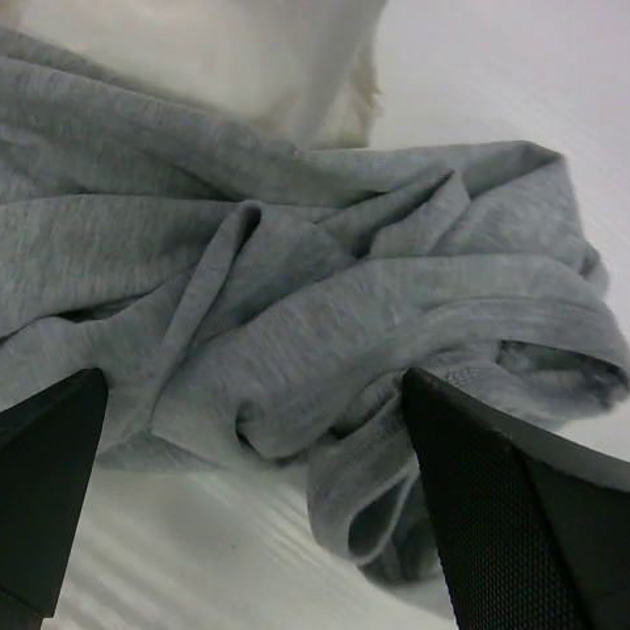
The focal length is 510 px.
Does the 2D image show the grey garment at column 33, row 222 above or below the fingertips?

above

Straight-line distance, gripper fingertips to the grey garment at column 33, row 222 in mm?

78

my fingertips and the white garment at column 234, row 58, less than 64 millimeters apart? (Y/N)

N

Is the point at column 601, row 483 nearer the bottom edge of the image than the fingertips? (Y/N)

Y

